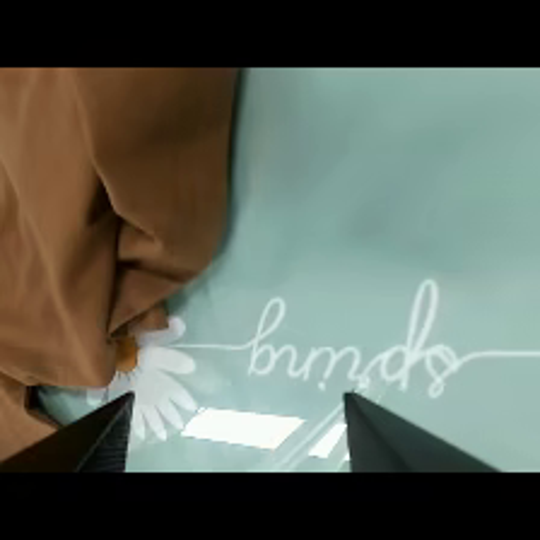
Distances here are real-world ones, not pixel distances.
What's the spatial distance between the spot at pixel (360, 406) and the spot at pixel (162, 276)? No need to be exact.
approximately 12 cm
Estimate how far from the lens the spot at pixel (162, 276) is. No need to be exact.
approximately 26 cm
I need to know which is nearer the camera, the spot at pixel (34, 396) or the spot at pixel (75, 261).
the spot at pixel (75, 261)
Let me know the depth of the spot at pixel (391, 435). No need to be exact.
approximately 16 cm
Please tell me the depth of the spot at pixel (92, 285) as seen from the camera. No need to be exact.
approximately 27 cm
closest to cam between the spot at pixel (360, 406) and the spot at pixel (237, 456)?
the spot at pixel (360, 406)
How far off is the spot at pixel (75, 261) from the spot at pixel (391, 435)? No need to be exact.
approximately 17 cm
